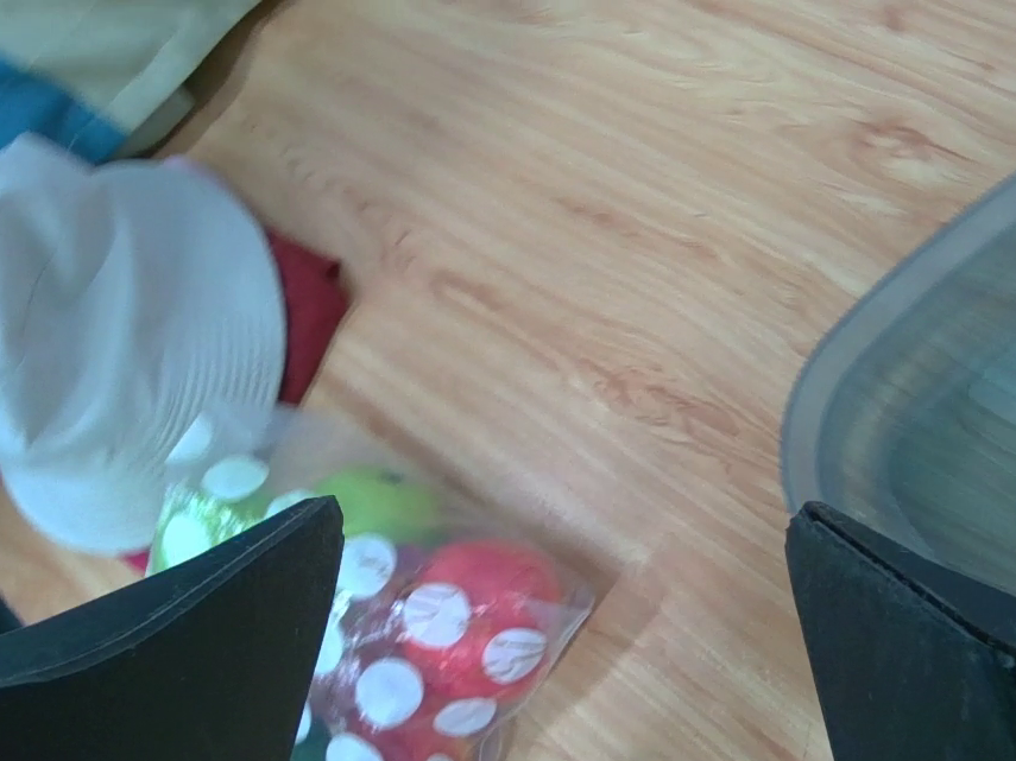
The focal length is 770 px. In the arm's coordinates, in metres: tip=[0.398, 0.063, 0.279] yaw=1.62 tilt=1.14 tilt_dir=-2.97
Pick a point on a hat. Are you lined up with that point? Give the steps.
Hat: at (94, 330)
Going straight down, the gripper lands at: (702, 574)
Offset right in the picture ≈ -0.311 m
Offset up in the picture ≈ 0.130 m
Picture right, in the arm's axes = (cos(yaw), sin(yaw)) = (cos(1.62), sin(1.62)) = (-0.049, 0.999)
Picture up, in the arm's axes = (-sin(yaw), cos(yaw)) = (-0.999, -0.049)
Move = offset right × picture right + offset up × picture up = -0.311 × (-0.049, 0.999) + 0.130 × (-0.999, -0.049) = (-0.115, -0.317) m
Target = tip + move = (0.398, 0.063) + (-0.115, -0.317) = (0.283, -0.254) m
Length of the move = √((-0.115)² + (-0.317)²) = 0.337 m
Lined up (within 0.02 m)? 0.337 ≥ 0.02, so no
